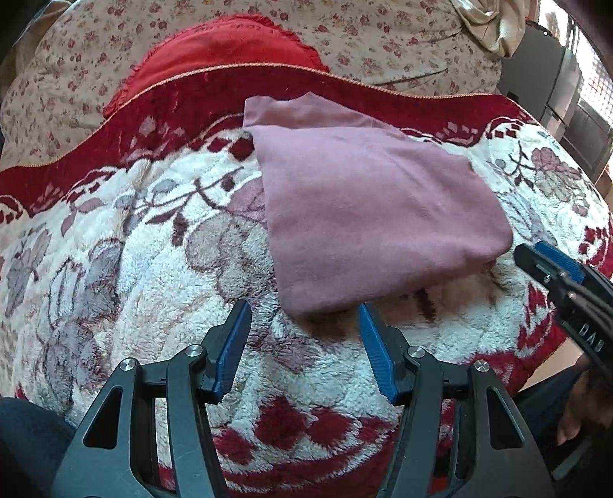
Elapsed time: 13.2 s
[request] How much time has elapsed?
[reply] The elapsed time is 13.2 s.
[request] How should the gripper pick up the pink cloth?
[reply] Pinch a loose edge or corner of the cloth and lift slowly so the blanket underneath isn't grabbed too.
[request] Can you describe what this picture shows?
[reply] A mauve pink piece of cloth lies on a plush red and cream floral blanket, with black and blue gripper fingers reaching in from the bottom and right edges.
[request] From where this photo was taken, how far away is the plush floral blanket at 134,261 (centimeters)?
[reply] The image puts the plush floral blanket at 134,261 at a depth of 15.2 cm.
[request] Checking: how far is the mauve pink garment at 368,203 from my camera right now (centimeters)?
[reply] From the viewpoint of this photo, the mauve pink garment at 368,203 is 15.4 cm away.
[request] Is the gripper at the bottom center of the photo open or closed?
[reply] It is open.
[request] I'd like to know the distance between the mauve pink garment at 368,203 and the plush floral blanket at 134,261. Use centimeters.
[reply] The direct distance between the mauve pink garment at 368,203 and the plush floral blanket at 134,261 works out to 18.2 cm.
